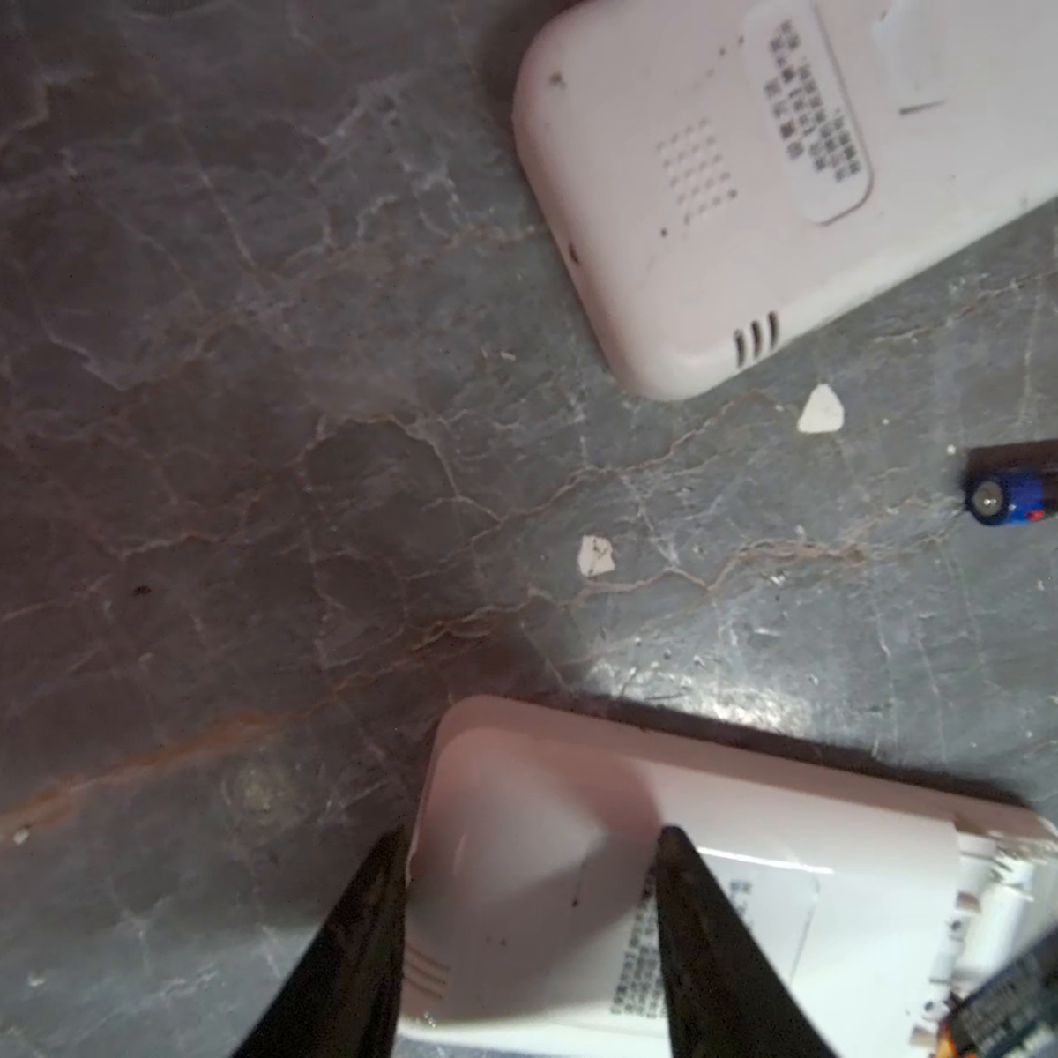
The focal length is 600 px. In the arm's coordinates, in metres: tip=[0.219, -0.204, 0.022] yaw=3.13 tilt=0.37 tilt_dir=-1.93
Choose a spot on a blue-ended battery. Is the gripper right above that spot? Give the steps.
Blue-ended battery: pixel (1010, 494)
Spot straight below the gripper: (526, 869)
Error right in the picture ≈ 0.089 m
Error up in the picture ≈ 0.054 m
Picture right, in the arm's axes = (cos(yaw), sin(yaw)) = (cos(3.13), sin(3.13)) = (-1.000, 0.012)
Picture up, in the arm's axes = (-sin(yaw), cos(yaw)) = (-0.012, -1.000)
Move = error right · picture right + error up · picture up = 0.089 · (-1.000, 0.012) + 0.054 · (-0.012, -1.000) = (-0.090, -0.053) m
New position = tip + move = (0.219, -0.204) + (-0.090, -0.053) = (0.129, -0.257) m
Length of the move = √((-0.090)² + (-0.053)²) = 0.104 m
Lined up (within 0.02 m)? 0.104 ≥ 0.02, so no
